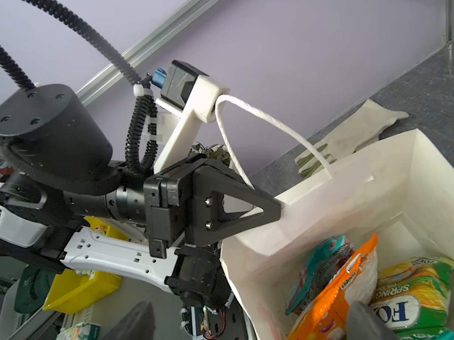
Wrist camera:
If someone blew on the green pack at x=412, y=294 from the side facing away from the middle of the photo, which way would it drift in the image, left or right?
left
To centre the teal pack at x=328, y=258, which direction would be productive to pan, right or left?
right
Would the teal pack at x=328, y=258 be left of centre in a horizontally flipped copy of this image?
yes
